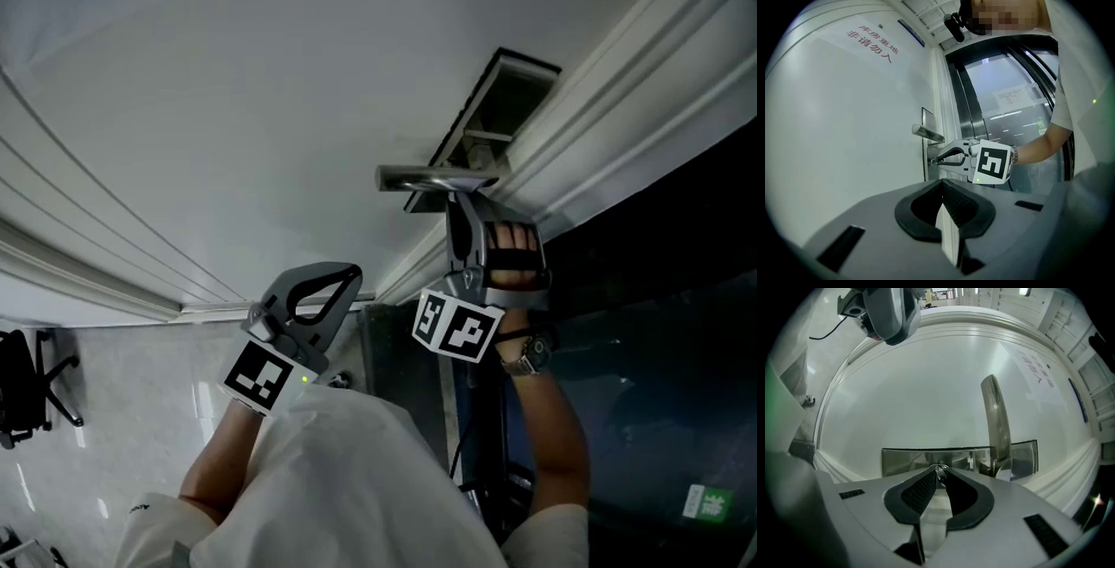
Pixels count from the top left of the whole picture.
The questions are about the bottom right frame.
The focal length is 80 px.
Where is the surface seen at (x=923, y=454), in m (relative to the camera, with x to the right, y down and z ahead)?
(-0.030, 0.049, 0.140)

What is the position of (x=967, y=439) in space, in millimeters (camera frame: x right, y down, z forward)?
(46, 23, 142)

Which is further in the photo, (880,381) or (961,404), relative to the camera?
(880,381)

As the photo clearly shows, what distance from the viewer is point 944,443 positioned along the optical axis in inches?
5.72

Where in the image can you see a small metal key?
[940,471]

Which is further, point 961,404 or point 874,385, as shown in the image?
point 874,385

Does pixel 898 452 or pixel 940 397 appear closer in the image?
pixel 898 452

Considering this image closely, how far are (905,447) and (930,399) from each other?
11.2cm

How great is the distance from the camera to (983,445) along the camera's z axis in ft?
0.443

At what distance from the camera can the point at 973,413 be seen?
0.498 ft

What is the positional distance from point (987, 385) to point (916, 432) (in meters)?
0.141

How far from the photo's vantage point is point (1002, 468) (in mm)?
67

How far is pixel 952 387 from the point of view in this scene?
0.171 meters

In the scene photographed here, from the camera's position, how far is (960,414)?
155 millimetres

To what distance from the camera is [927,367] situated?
0.647ft

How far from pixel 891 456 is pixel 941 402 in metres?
0.152

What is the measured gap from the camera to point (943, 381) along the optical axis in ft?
0.586

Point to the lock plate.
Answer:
(908, 462)

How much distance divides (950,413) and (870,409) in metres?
0.222
